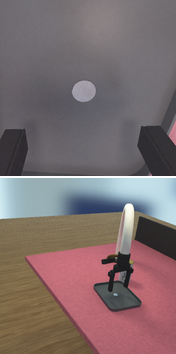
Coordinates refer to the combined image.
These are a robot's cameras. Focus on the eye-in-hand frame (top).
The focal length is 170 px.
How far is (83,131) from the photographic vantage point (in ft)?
0.588

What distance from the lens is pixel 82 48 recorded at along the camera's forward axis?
141 mm

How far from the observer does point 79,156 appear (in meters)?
0.194

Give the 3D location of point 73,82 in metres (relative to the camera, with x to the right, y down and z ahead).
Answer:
(-0.013, -0.005, 0.154)

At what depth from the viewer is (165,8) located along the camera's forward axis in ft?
0.444

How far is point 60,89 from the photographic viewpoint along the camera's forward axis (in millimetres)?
155

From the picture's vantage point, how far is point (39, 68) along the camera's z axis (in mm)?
144

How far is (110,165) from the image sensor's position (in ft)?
0.674

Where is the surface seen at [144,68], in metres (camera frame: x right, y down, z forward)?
(0.049, -0.017, 0.156)

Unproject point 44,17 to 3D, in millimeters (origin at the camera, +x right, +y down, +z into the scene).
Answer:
(-34, -54, 127)

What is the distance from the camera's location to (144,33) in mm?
142

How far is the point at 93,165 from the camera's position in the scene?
203 mm
